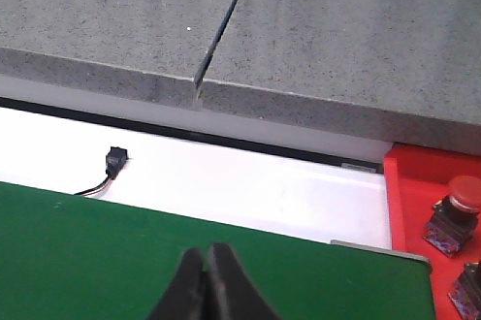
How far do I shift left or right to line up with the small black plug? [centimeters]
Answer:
Around 10.0cm to the left.
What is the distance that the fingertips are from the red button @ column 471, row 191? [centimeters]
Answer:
That's about 39.0cm.
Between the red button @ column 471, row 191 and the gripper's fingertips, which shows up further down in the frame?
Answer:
The gripper's fingertips are further down in the frame.
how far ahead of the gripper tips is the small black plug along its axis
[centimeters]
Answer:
Estimated 40.3cm.
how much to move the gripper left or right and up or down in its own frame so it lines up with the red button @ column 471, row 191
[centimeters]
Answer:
Move 23.4cm to the right and 11.0cm down.
